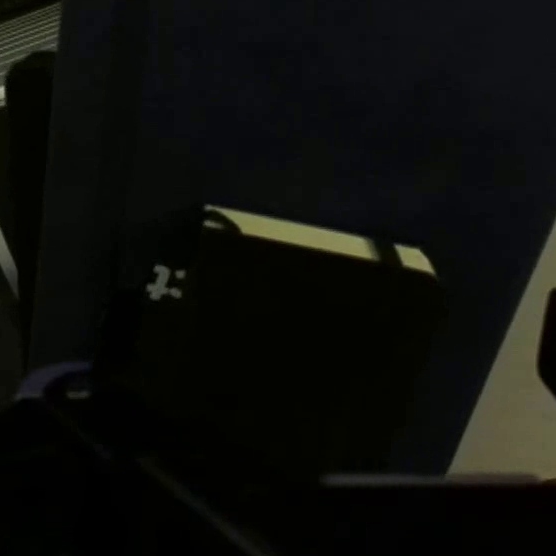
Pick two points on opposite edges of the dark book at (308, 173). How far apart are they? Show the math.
Real size ≈ 13.8 cm
Edges: (51, 121), (551, 223)
Apparent size = √((551 − 51)² + (223 − 121)²) = 510 px
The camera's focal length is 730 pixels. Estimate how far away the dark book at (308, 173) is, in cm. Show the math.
Depth = focal length × real size ÷ apparent size = 730 × 13.8 ÷ 510 = 19.8 cm
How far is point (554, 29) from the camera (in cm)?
17.8
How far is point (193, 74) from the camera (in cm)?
18.5
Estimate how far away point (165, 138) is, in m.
0.193
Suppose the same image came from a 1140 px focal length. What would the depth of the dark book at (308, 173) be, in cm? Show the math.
Depth = focal length × real size ÷ apparent size = 1140 × 13.8 ÷ 510 = 30.8 cm
